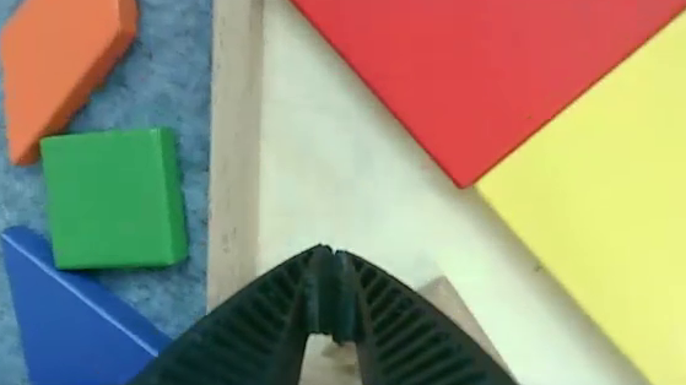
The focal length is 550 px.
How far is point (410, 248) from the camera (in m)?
0.129
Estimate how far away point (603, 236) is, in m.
0.112
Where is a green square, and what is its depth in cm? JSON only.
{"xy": [115, 198], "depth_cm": 13.7}
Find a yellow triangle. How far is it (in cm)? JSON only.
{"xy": [625, 220], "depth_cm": 11.1}
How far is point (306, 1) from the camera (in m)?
0.123
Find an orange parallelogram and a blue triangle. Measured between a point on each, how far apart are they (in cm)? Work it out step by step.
Orange parallelogram: pixel (71, 22), depth ≈ 13.6 cm
Blue triangle: pixel (74, 323), depth ≈ 14.3 cm
Gap across the image ≈ 7.6 cm
Depth gap = 14.3 - 13.6 = 0.7 cm
Distance = √(gap across the image² + depth gap²) = √(7.6² + 0.7²) = 7.6 cm
